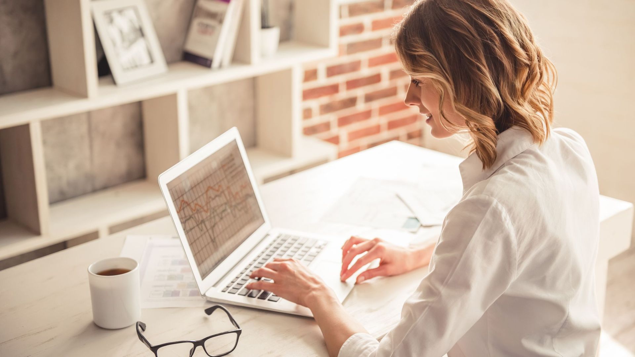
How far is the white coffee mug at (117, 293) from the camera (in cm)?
114.8
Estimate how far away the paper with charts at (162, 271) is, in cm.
135.7
